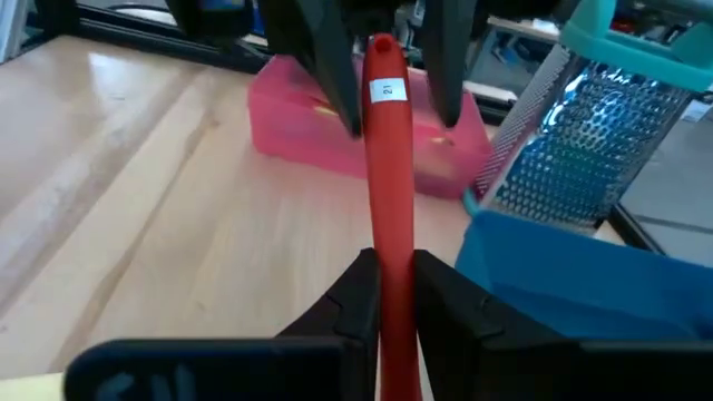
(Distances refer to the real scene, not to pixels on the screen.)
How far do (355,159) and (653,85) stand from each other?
0.863ft

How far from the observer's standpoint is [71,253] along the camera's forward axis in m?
0.247

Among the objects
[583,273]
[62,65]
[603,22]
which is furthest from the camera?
[62,65]

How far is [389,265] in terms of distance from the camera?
3.81 inches

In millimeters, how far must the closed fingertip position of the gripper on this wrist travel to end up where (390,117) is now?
43

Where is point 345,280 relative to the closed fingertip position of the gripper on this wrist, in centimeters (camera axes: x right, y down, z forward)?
(-1.3, -0.1, -2.7)

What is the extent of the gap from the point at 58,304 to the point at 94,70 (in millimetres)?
334

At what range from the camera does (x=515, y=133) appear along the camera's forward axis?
0.354 m

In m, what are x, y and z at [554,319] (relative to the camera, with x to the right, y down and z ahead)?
(0.168, 0.101, 0.306)

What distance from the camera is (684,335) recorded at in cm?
32.3

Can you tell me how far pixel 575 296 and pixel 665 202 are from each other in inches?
112.26

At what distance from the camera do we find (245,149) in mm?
384

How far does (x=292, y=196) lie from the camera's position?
34.6 cm

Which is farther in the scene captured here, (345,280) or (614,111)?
(614,111)

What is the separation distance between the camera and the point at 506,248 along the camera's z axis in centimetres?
29.4

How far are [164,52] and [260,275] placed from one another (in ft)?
1.313

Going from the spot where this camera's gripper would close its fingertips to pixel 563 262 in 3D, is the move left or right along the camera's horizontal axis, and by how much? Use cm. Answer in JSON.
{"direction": "right", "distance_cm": 16.0}

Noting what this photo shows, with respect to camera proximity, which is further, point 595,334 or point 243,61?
point 243,61

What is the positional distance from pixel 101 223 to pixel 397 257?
0.883ft

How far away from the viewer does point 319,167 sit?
0.391 meters

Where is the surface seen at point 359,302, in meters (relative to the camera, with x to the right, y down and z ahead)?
(0.000, 0.020, 0.070)

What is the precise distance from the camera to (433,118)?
51.6 centimetres

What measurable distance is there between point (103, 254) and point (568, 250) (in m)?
0.354

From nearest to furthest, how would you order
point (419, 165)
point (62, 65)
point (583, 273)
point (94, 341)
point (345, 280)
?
point (345, 280) → point (94, 341) → point (583, 273) → point (419, 165) → point (62, 65)

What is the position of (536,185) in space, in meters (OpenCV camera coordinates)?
(0.177, -0.016, 0.357)

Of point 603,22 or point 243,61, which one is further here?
point 243,61

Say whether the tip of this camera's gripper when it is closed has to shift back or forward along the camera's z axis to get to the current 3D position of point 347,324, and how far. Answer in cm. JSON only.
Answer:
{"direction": "back", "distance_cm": 4.8}
